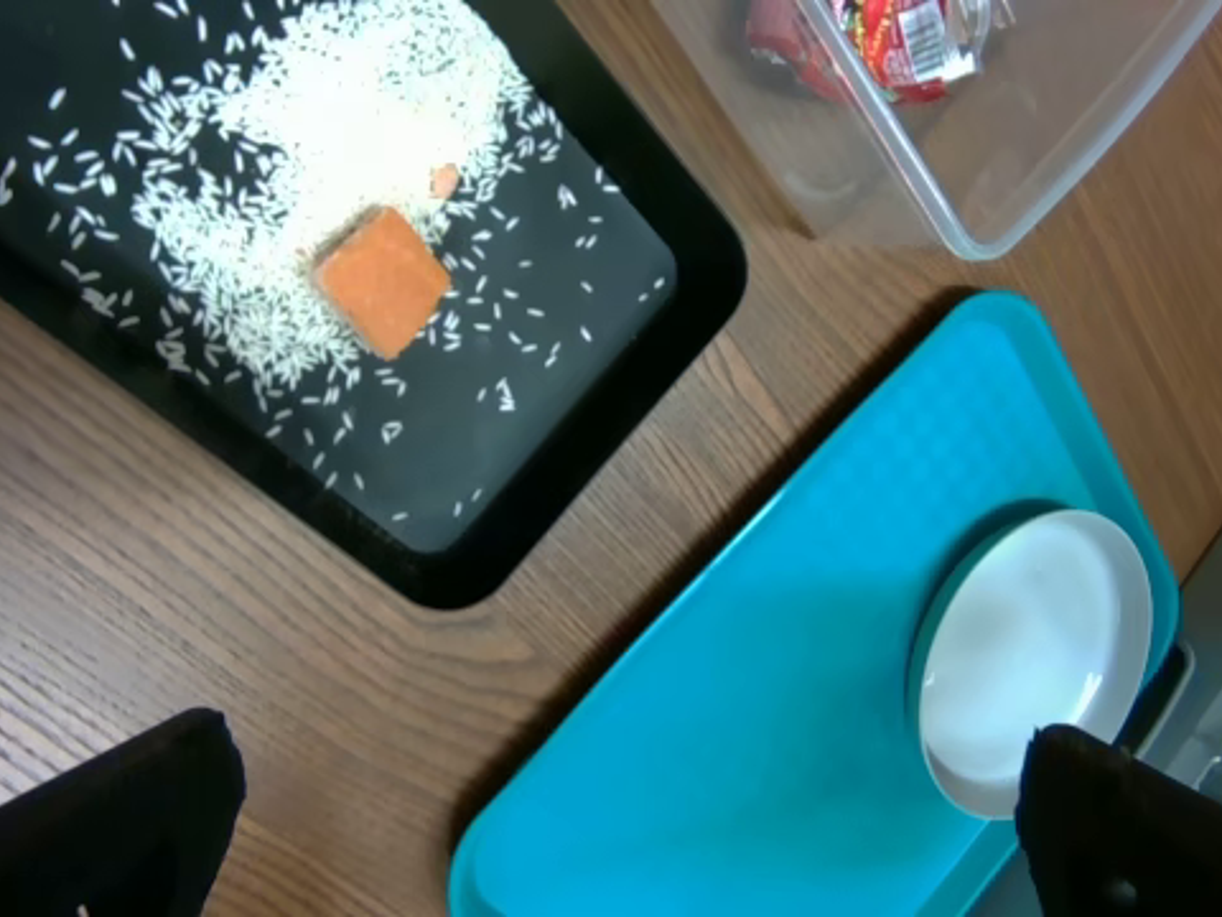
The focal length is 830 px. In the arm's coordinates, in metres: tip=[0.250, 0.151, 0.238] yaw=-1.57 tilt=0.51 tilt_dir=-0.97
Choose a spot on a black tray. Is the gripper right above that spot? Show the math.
Black tray: pixel (444, 556)
Where the gripper would land: (360, 442)
Error right in the picture ≈ 0.031 m
Error up in the picture ≈ -0.049 m
Picture right, in the arm's axes = (cos(yaw), sin(yaw)) = (cos(-1.57), sin(-1.57)) = (0.001, -1.000)
Picture up, in the arm's axes = (-sin(yaw), cos(yaw)) = (1.000, 0.001)
Move = error right × picture right + error up × picture up = 0.031 × (0.001, -1.000) + (-0.049) × (1.000, 0.001) = (-0.049, -0.031) m
Target = tip + move = (0.250, 0.151) + (-0.049, -0.031) = (0.201, 0.120) m
Length of the move = √((-0.049)² + (-0.031)²) = 0.058 m
Lined up (within 0.02 m)? 0.058 ≥ 0.02, so no
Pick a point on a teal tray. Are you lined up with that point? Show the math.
Teal tray: pixel (721, 793)
Where the gripper would land: (360, 442)
Error right in the picture ≈ 0.167 m
Error up in the picture ≈ -0.189 m
Picture right, in the arm's axes = (cos(yaw), sin(yaw)) = (cos(-1.57), sin(-1.57)) = (0.001, -1.000)
Picture up, in the arm's axes = (-sin(yaw), cos(yaw)) = (1.000, 0.001)
Move = error right × picture right + error up × picture up = 0.167 × (0.001, -1.000) + (-0.189) × (1.000, 0.001) = (-0.189, -0.167) m
Target = tip + move = (0.250, 0.151) + (-0.189, -0.167) = (0.061, -0.016) m
Length of the move = √((-0.189)² + (-0.167)²) = 0.252 m
Lined up (within 0.02 m)? 0.252 ≥ 0.02, so no
